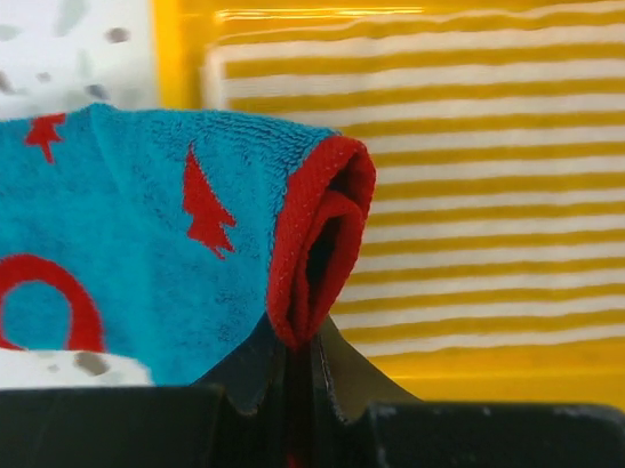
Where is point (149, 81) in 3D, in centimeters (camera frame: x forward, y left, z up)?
(24.7, 8.9, 8.3)

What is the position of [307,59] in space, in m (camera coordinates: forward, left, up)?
(0.220, 0.002, 0.084)

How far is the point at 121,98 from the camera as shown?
0.25 metres

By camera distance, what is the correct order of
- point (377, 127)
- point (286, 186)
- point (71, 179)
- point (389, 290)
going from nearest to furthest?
point (286, 186) → point (71, 179) → point (377, 127) → point (389, 290)

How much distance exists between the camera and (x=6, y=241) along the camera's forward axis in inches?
8.18

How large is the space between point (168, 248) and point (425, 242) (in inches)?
5.43

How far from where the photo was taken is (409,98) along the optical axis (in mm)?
229

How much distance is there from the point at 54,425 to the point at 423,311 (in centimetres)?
24.4

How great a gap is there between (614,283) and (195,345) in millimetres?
235

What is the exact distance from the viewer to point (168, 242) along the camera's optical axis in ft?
0.58

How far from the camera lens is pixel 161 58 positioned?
18.8 cm

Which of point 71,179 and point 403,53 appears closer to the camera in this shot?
point 71,179

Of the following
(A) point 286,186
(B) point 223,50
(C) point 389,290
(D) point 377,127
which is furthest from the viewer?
(C) point 389,290

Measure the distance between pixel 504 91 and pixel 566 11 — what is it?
0.05 meters

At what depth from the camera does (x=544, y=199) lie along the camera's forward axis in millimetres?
245

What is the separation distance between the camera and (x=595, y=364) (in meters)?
0.28

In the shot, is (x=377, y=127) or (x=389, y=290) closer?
(x=377, y=127)

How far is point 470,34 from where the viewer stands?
226 mm

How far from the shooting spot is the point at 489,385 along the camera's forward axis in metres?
0.28

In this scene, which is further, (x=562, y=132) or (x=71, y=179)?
(x=562, y=132)

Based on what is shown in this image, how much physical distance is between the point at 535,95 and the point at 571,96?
0.74 inches

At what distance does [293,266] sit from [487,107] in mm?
175

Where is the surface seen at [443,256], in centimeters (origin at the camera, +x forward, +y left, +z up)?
(25.1, -7.3, -1.3)
